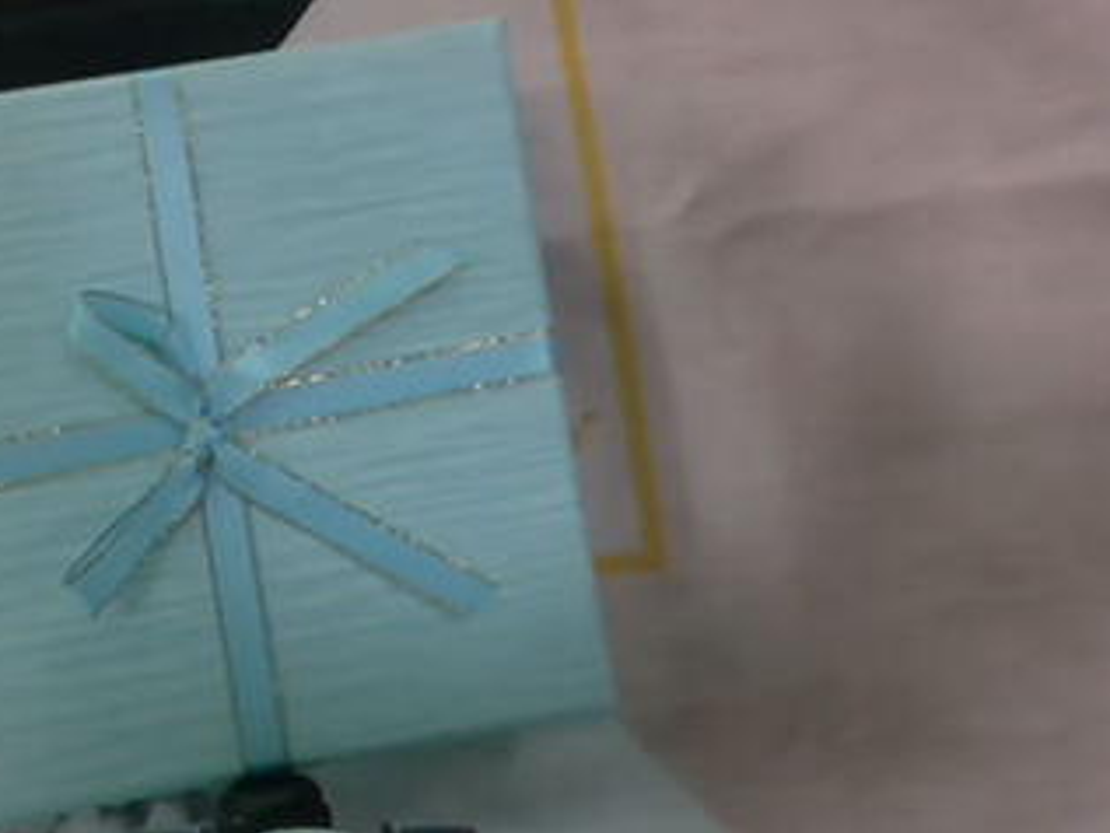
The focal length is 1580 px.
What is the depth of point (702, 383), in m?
0.409
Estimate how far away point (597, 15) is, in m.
0.409
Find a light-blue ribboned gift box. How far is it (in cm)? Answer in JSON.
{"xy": [183, 274], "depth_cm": 34.2}
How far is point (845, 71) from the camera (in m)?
0.413
